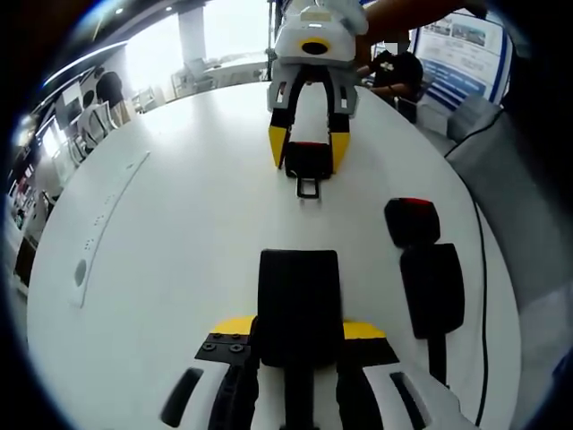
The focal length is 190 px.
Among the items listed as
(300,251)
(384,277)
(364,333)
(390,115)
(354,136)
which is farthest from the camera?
(390,115)

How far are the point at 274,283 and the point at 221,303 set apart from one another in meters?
0.053

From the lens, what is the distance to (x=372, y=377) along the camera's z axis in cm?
4.9

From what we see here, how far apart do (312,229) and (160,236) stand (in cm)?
15.2

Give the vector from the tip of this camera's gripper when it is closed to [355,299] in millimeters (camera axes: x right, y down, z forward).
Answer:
(41, -6, 15)

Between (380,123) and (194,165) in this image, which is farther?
(380,123)

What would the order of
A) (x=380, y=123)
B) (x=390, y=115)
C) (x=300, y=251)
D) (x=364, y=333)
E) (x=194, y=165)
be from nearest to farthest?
(x=364, y=333), (x=300, y=251), (x=194, y=165), (x=380, y=123), (x=390, y=115)

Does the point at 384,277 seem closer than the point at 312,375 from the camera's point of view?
No

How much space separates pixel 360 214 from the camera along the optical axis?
176mm

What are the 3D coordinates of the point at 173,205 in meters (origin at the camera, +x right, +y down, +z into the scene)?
(-0.136, -0.027, 0.178)

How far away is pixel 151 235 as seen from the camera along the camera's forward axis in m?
0.157

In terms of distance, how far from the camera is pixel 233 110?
32.8cm

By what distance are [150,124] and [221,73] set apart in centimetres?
188.9

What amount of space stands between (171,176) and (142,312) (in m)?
0.173

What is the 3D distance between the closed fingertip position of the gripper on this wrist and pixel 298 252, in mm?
45

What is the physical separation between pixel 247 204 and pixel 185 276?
0.291ft

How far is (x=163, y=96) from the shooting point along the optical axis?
2576 millimetres

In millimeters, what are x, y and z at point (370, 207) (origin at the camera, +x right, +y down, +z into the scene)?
(75, -22, 181)

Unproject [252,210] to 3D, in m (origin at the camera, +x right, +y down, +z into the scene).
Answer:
(-0.041, -0.017, 0.175)

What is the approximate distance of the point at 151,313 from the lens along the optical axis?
4.48 inches

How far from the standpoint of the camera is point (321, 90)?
1.392 feet

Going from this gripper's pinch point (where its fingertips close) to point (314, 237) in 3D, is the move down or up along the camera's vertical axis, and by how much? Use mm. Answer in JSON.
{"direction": "up", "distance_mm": 51}

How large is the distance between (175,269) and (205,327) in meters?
0.059

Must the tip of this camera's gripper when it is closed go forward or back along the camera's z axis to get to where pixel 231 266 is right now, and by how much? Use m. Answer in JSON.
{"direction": "forward", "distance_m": 0.028}

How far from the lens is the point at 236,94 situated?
0.409 m

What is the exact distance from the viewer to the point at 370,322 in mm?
121

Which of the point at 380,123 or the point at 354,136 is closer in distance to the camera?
the point at 354,136
